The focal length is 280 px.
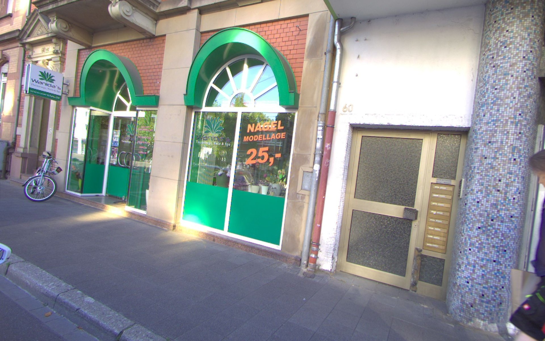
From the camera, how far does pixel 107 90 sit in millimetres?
7411

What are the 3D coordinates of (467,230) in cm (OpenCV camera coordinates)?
(221, 58, 321)

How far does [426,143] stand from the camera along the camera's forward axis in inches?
155

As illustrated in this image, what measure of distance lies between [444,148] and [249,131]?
119 inches

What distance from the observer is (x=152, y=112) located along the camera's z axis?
6.62m

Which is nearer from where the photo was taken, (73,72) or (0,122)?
(73,72)

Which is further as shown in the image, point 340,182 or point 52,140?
point 52,140

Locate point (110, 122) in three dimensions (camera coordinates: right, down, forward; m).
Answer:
(-4.50, -1.47, 7.74)

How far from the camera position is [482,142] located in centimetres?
312

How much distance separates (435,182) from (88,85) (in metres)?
7.88

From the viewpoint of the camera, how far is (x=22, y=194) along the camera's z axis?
7441 mm

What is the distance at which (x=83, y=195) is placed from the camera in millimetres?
7322

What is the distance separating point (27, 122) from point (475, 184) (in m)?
11.8

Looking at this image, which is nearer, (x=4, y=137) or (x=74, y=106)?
(x=74, y=106)

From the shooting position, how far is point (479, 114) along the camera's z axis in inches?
126

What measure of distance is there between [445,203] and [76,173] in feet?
28.6

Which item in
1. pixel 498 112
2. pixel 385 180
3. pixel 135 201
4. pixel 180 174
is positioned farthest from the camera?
pixel 135 201

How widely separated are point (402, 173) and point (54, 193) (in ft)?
25.5

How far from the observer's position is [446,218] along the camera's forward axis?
12.5 ft

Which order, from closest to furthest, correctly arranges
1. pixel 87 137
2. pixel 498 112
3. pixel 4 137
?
pixel 498 112 → pixel 87 137 → pixel 4 137

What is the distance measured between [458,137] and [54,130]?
390 inches

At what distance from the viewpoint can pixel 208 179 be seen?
20.2 ft

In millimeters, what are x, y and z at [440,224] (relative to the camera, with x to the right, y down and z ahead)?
(2264, 598, 3805)
